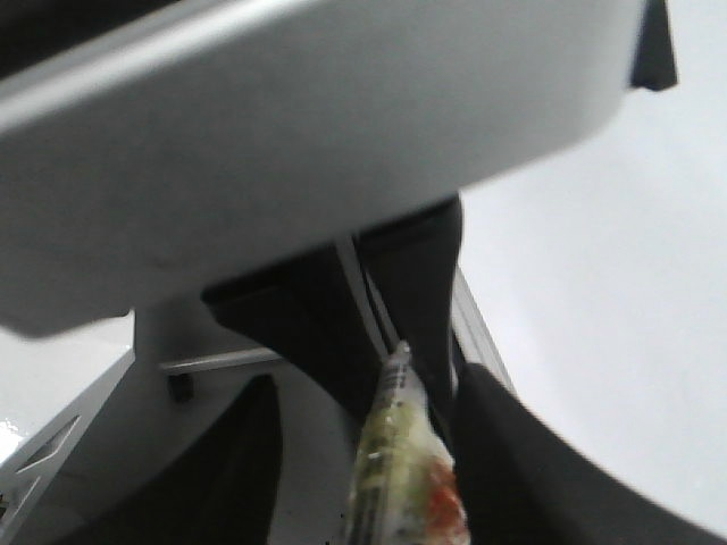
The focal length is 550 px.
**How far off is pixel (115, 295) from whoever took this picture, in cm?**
~4.6 centimetres

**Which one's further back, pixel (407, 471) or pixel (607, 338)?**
Pixel (607, 338)

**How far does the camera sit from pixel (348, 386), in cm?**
~13.9 centimetres

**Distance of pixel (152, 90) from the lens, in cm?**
~3.5 centimetres

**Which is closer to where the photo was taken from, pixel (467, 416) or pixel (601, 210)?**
Pixel (467, 416)

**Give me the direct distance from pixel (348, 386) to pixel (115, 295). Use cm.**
~9.8 centimetres

